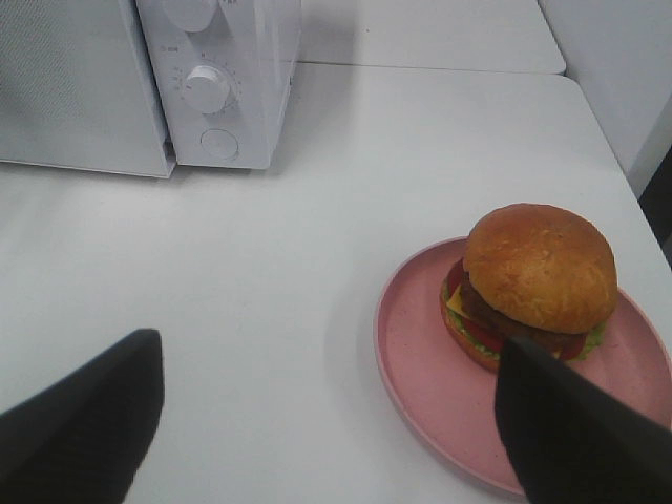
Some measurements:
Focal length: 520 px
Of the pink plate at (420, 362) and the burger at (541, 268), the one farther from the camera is the pink plate.
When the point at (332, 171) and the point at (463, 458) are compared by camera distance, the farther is the point at (332, 171).
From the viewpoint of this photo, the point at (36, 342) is 39.7 cm away.
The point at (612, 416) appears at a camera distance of 9.0 cm.
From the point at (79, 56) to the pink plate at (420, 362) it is 37.3 cm.
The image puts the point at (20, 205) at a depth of 50.1 cm.
